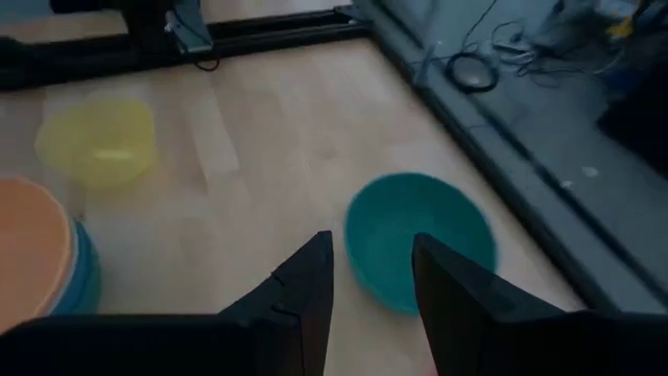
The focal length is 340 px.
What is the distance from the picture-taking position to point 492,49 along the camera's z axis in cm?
210.7

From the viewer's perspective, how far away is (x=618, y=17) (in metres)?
2.12

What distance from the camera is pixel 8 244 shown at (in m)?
0.25

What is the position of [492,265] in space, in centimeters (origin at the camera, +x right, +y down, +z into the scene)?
(14.7, 7.3, 32.0)

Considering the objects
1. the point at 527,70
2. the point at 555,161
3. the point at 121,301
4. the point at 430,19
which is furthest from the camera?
the point at 430,19

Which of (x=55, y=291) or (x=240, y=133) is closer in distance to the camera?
(x=55, y=291)

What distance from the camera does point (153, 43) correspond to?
0.50 metres

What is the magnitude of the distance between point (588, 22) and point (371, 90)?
266.6 centimetres

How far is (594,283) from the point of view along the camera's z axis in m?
0.38

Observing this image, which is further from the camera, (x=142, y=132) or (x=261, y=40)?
(x=261, y=40)

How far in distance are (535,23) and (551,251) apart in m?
2.60

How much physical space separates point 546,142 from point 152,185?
1.83 m

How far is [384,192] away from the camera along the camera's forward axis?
0.37 m

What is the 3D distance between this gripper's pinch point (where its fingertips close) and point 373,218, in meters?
0.27

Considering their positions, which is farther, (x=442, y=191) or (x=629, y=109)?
(x=629, y=109)

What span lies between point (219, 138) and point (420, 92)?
320 mm

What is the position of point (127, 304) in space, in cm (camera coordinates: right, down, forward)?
(-20.2, 11.1, 32.4)

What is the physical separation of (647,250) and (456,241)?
1.55 meters

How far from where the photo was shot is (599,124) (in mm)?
1813

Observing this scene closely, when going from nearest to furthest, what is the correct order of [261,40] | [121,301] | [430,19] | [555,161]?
1. [121,301]
2. [261,40]
3. [555,161]
4. [430,19]

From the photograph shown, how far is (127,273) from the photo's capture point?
1.119ft

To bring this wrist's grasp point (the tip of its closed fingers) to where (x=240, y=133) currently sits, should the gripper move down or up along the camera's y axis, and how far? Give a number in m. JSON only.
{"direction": "up", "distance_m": 0.096}

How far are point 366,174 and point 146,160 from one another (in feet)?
0.92

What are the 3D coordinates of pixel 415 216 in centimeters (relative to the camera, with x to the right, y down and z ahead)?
(9.0, 3.2, 39.0)

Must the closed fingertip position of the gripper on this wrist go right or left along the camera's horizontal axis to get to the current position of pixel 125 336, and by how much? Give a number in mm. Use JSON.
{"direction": "left", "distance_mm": 33}

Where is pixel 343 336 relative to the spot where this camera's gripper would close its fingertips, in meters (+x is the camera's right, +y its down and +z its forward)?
(-0.004, 0.126, 0.222)

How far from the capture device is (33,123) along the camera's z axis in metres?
0.44
